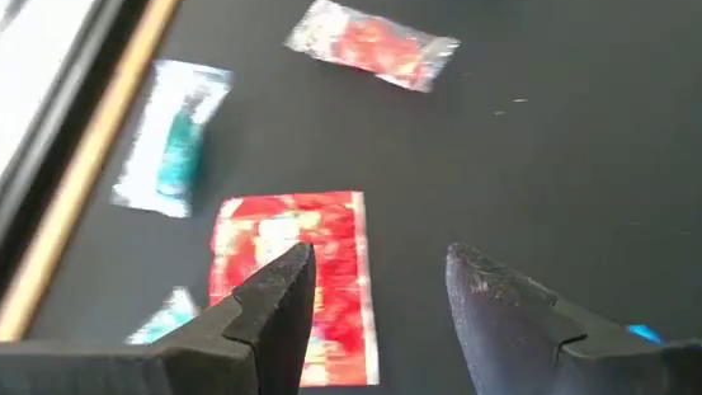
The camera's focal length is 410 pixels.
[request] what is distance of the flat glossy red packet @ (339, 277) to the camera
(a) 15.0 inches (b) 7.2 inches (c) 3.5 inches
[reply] (b) 7.2 inches
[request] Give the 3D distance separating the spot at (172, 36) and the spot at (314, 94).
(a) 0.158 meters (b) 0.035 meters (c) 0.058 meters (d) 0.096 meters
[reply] (d) 0.096 meters
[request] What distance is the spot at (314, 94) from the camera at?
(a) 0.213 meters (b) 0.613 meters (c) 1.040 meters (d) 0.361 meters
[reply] (a) 0.213 meters
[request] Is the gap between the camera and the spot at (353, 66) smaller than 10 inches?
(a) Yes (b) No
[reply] (a) Yes
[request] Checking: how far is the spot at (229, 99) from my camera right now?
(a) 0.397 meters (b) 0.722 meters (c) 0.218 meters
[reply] (c) 0.218 meters
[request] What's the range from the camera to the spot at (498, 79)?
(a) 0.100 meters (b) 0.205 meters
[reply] (b) 0.205 meters
